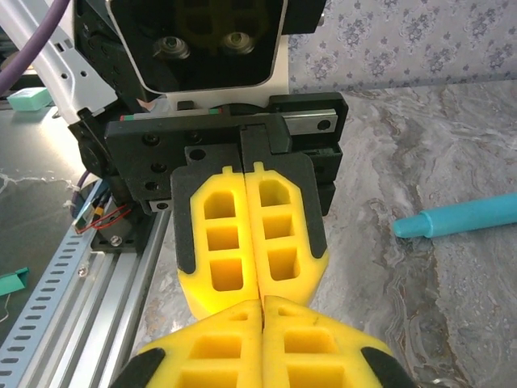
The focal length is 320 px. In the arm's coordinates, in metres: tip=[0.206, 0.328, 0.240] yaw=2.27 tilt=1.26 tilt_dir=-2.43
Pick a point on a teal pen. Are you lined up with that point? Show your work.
Teal pen: at (496, 210)
Going straight down, the gripper lands: below the picture
Gap right in the picture ≈ 0.255 m
Gap up in the picture ≈ 0.196 m
Picture right, in the arm's axes = (cos(yaw), sin(yaw)) = (cos(2.27), sin(2.27)) = (-0.644, 0.765)
Picture up, in the arm's axes = (-sin(yaw), cos(yaw)) = (-0.765, -0.644)
Move = gap right × picture right + gap up × picture up = 0.255 × (-0.644, 0.765) + 0.196 × (-0.765, -0.644) = (-0.314, 0.069) m
New position = tip + move = (0.206, 0.328) + (-0.314, 0.069) = (-0.108, 0.397) m
Distance to move = √((-0.314)² + 0.069²) = 0.321 m
Lined up (within 0.02 m)? 0.321 ≥ 0.02, so no
